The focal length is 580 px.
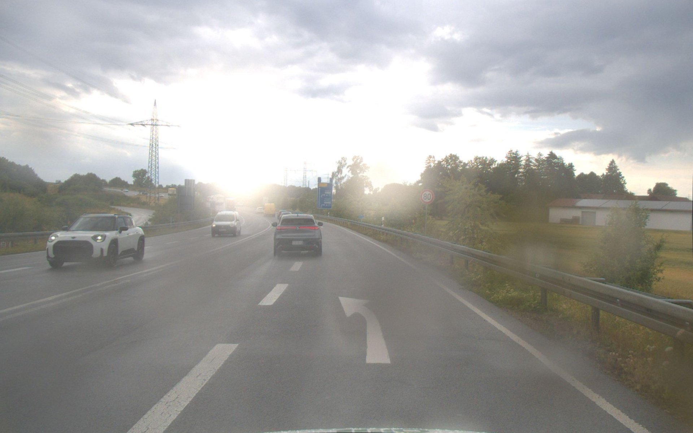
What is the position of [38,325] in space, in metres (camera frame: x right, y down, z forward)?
(-4.28, 1.46, 7.93)

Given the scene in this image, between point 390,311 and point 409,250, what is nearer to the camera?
point 390,311

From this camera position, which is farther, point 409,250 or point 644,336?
point 409,250

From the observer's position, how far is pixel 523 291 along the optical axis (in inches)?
423

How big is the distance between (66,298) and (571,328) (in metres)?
8.55

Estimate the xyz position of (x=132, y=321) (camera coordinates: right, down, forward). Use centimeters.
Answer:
(-311, 146, 827)

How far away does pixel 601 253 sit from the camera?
23070mm

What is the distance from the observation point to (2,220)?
60.9 metres

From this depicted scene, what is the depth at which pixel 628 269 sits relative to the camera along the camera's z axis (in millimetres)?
22916

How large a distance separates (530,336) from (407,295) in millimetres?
3837

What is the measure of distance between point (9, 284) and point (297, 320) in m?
8.09

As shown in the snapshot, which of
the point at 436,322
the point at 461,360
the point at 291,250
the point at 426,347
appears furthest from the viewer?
the point at 291,250

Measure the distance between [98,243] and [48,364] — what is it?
12.8 m

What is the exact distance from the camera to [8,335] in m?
7.29

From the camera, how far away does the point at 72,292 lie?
1126 centimetres

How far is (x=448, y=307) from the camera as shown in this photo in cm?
936

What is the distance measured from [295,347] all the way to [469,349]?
1988 millimetres

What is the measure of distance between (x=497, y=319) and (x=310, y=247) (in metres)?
12.2

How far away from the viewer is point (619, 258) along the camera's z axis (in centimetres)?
2307

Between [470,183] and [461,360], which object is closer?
[461,360]

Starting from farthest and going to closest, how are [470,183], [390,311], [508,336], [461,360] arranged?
[470,183] → [390,311] → [508,336] → [461,360]

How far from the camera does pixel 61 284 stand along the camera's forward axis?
12814 mm

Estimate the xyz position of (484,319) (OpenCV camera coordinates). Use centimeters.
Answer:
(192, 148, 845)
